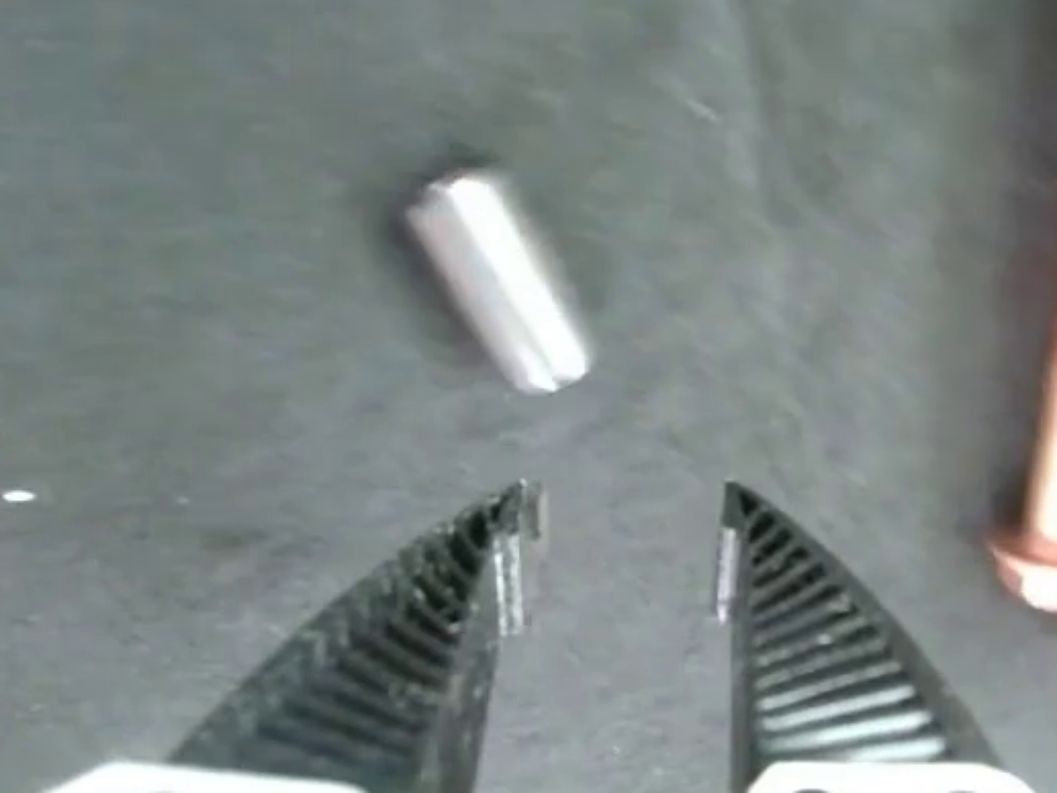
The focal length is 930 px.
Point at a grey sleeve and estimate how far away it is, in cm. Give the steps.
Location: (499, 278)
Edge pixels: (442, 178), (565, 385)
Size in pixels = √((565 − 442)² + (385 − 178)²) = 241 px
True size ≈ 4.8 cm
Depth = focal length × true size ÷ size in pixels = 930 × 4.8 ÷ 241 = 18.5 cm
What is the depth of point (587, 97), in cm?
16.8
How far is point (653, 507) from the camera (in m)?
0.202
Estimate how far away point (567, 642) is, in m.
0.214
